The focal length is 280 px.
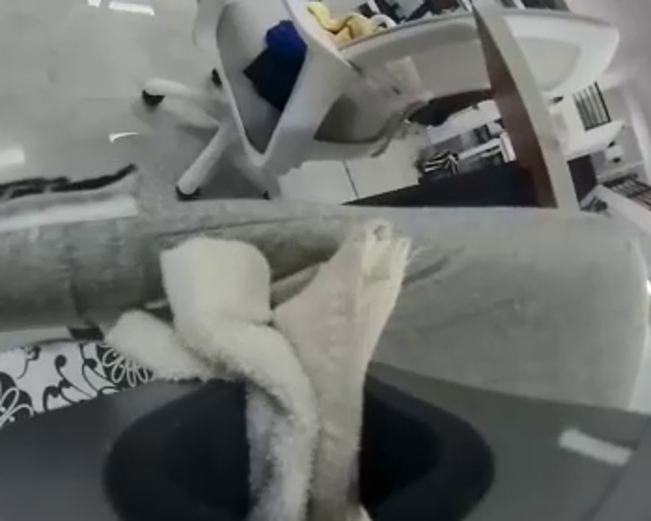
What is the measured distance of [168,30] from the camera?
27.19 inches

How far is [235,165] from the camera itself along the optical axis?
0.84 m

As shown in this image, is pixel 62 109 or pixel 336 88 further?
pixel 62 109

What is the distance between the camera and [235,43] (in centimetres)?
39.9

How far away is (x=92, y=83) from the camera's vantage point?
500mm

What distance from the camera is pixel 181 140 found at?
2.267ft

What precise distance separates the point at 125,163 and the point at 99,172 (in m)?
0.07

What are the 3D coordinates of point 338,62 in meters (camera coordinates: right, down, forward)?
(0.024, -0.256, 0.314)

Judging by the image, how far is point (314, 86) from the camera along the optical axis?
1.149ft

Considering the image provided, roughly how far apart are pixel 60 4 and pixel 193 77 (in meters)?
0.51

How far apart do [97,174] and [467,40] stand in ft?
2.50

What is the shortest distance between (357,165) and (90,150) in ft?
4.26

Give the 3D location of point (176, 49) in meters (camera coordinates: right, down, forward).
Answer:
(-0.493, -0.715, 0.708)

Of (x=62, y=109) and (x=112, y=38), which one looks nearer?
(x=62, y=109)

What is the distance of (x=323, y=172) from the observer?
1262 millimetres

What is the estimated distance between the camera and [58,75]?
43.1cm

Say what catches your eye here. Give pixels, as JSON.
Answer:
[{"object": "cloth", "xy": [280, 365]}]
